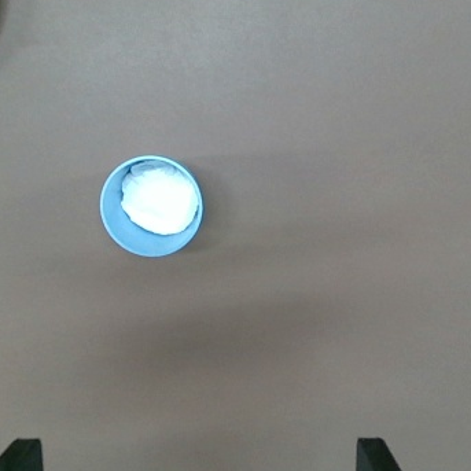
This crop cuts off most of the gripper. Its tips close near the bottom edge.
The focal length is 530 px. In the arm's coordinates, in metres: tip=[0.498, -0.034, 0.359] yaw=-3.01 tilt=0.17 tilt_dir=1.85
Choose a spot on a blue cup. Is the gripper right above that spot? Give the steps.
Blue cup: at (140, 242)
Going straight down, the gripper lands at: (214, 216)
Gap right in the image ~ -0.070 m
Gap up in the image ~ -0.020 m
Image right, in the arm's axes = (cos(yaw), sin(yaw)) = (cos(-3.01), sin(-3.01)) = (-0.991, -0.131)
Image up, in the arm's axes = (-sin(yaw), cos(yaw)) = (0.131, -0.991)
Move = gap right * image right + gap up * image up = -0.070 * (-0.991, -0.131) + (-0.020) * (0.131, -0.991) = (0.067, 0.029) m
Goal = tip + move = (0.498, -0.034) + (0.067, 0.029) = (0.565, -0.005) m
Length of the move = sqrt(0.067**2 + 0.029**2) = 0.073 m
Lined up (within 0.02 m)? 0.073 >= 0.02, so no
